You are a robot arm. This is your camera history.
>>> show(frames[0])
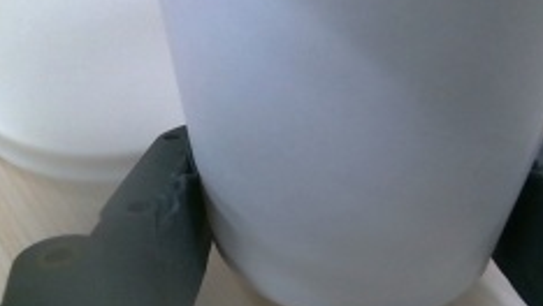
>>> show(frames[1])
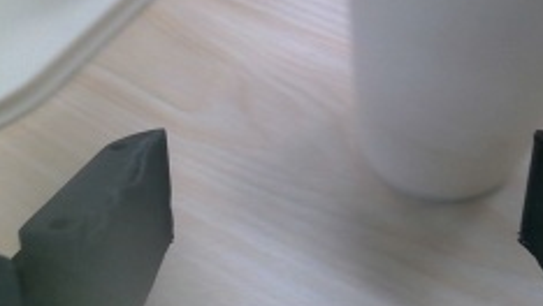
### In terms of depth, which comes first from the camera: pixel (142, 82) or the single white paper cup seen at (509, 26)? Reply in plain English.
The single white paper cup seen at (509, 26).

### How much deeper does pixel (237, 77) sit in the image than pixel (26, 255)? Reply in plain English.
Roughly 12.6 centimeters.

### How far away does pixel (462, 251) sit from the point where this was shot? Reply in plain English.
14.7 centimeters from the camera.

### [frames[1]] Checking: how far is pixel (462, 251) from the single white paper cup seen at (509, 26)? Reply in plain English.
It comes to 7.5 centimeters.

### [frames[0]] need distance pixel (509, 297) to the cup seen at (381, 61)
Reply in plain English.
Roughly 8.4 centimeters.

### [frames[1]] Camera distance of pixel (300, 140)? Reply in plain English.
Approximately 17.4 centimeters.

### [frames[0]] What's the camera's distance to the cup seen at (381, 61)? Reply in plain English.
Approximately 4.9 centimeters.

